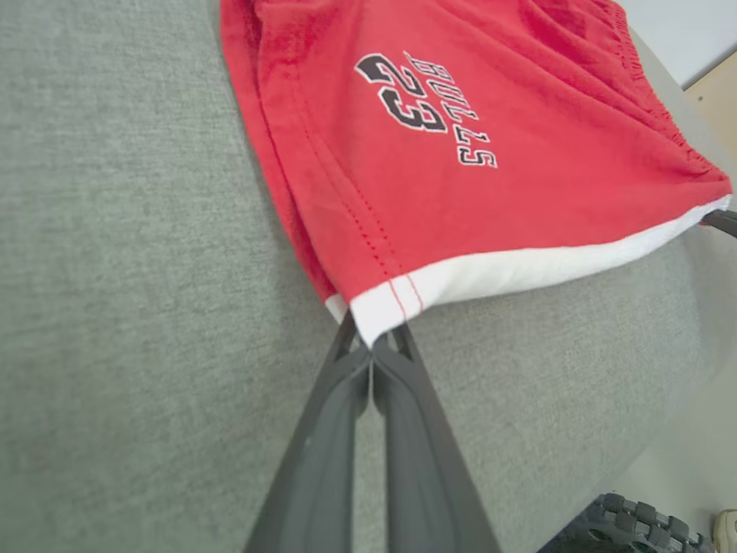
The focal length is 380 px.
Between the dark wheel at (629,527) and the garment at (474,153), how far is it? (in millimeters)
approx. 469mm
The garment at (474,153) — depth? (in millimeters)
approx. 151mm
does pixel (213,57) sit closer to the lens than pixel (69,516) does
nope
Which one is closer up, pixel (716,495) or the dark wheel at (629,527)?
the dark wheel at (629,527)
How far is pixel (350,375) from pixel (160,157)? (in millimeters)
approx. 83mm
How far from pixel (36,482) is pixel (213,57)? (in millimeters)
approx. 128mm
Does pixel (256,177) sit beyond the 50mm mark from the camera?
yep
